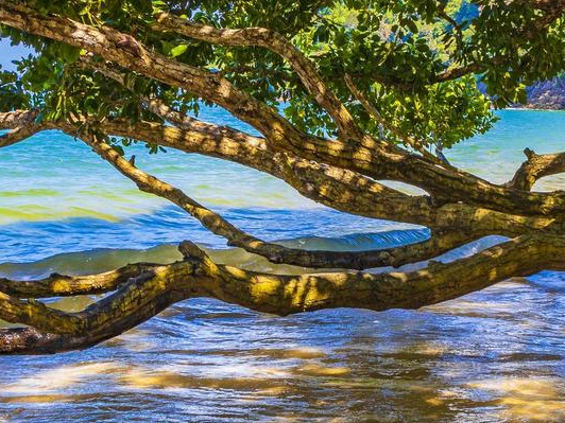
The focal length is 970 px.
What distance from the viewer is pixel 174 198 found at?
7.89 metres

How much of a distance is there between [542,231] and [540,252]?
151 millimetres

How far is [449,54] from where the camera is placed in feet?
29.4

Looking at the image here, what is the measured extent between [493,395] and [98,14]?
145 inches

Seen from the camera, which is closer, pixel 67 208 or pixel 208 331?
pixel 208 331

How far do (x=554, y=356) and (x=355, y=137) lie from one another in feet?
9.55

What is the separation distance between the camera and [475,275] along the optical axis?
5.91 metres

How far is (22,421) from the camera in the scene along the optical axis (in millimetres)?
6842

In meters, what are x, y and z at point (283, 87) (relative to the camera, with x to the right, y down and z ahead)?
(0.01, -1.05, 8.10)

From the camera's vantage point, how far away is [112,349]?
929 cm

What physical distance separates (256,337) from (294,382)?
2043 millimetres

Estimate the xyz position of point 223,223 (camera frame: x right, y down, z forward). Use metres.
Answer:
(-0.48, 0.09, 8.06)

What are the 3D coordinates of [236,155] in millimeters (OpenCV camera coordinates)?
(-292, -366, 6225)

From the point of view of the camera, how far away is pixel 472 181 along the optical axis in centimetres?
633

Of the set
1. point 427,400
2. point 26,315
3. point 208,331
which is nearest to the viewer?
point 26,315

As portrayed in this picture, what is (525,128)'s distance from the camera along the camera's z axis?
71944mm

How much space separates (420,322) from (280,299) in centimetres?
455

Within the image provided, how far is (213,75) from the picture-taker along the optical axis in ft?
17.2

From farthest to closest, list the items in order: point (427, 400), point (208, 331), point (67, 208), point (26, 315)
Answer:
point (67, 208), point (208, 331), point (427, 400), point (26, 315)

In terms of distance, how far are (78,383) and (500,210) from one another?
12.3ft

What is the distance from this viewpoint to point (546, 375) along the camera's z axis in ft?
23.3

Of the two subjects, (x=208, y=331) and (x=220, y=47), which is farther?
(x=208, y=331)

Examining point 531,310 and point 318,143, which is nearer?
point 318,143
